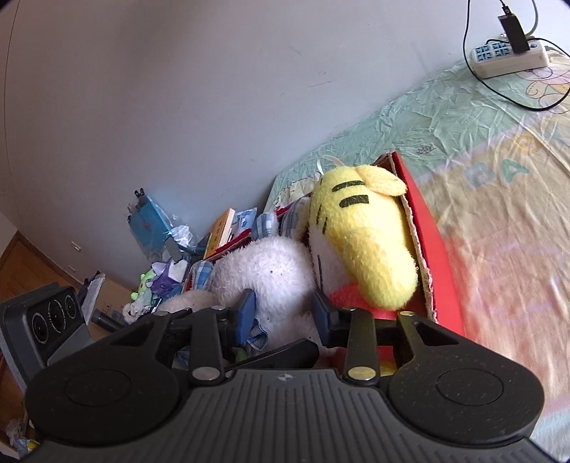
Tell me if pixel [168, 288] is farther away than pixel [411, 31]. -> Yes.
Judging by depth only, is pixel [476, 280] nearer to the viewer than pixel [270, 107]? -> Yes.
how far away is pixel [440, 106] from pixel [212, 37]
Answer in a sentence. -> The 3D distance between pixel [212, 37] and pixel [440, 106] comes to 483 millimeters.
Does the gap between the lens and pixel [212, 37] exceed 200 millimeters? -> Yes.
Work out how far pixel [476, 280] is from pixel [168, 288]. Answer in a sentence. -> Going straight from pixel [476, 280] to pixel [168, 288] covers 847 millimeters.
